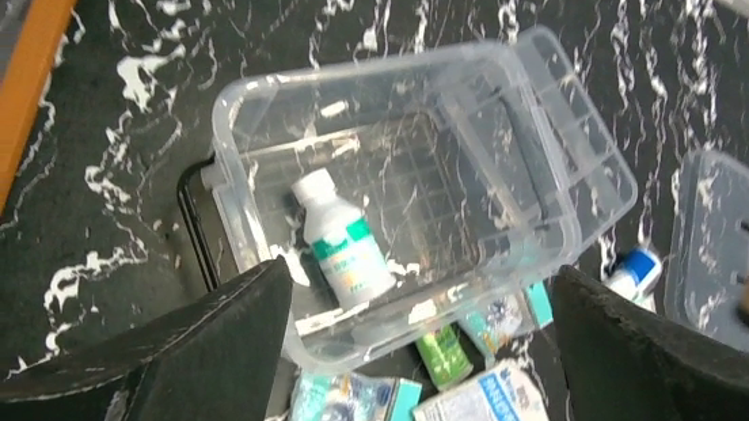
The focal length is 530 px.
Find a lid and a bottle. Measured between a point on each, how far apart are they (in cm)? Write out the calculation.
Lid: pixel (318, 184), depth ≈ 37.9 cm
Bottle: pixel (342, 242), depth ≈ 37.2 cm
Offset across the image ≈ 4.5 cm
Depth offset = 37.9 - 37.2 = 0.7 cm
Distance = √(offset across the image² + depth offset²) = √(4.5² + 0.7²) = 4.6 cm
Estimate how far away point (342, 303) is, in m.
0.38
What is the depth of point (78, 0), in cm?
36.3
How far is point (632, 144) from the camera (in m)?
0.59
